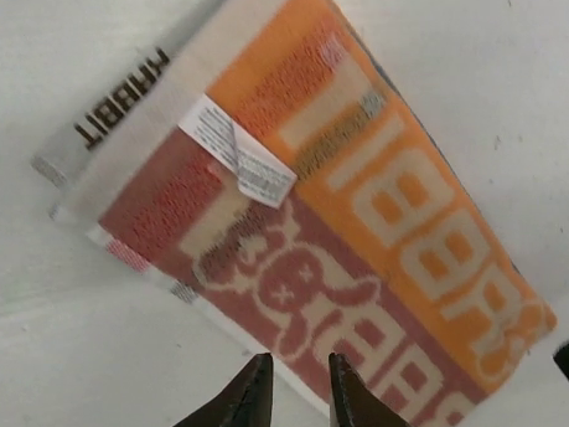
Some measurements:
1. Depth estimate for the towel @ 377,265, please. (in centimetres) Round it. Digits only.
23
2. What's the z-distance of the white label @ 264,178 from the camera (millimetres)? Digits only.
197
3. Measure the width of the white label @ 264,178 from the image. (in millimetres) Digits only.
16
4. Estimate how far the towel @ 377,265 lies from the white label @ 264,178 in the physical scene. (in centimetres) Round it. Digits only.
7
